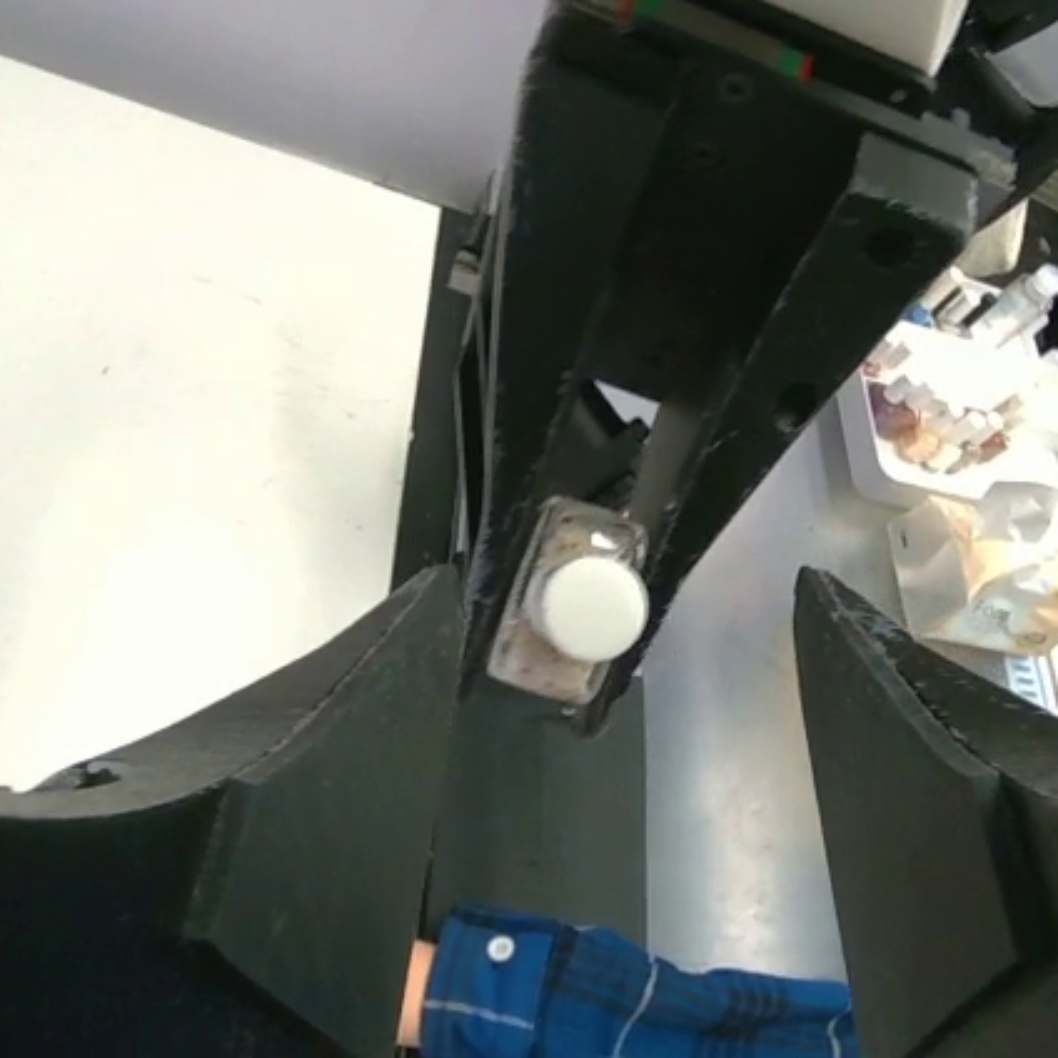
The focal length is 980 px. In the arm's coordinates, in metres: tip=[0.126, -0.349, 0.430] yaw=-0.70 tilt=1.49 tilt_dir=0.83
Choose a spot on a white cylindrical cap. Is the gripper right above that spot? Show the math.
White cylindrical cap: at (590, 602)
Spot straight below the gripper: (623, 588)
Error right in the image ~ -0.004 m
Error up in the image ~ -0.001 m
Image right, in the arm's axes = (cos(yaw), sin(yaw)) = (cos(-0.70), sin(-0.70)) = (0.765, -0.644)
Image up, in the arm's axes = (-sin(yaw), cos(yaw)) = (0.644, 0.765)
Move = error right * image right + error up * image up = -0.004 * (0.765, -0.644) + (-0.001) * (0.644, 0.765) = (-0.004, 0.002) m
Goal = tip + move = (0.126, -0.349) + (-0.004, 0.002) = (0.122, -0.347) m
Length of the move = sqrt((-0.004)**2 + 0.002**2) = 0.004 m
Lined up (within 0.02 m)? 0.004 < 0.02, so yes
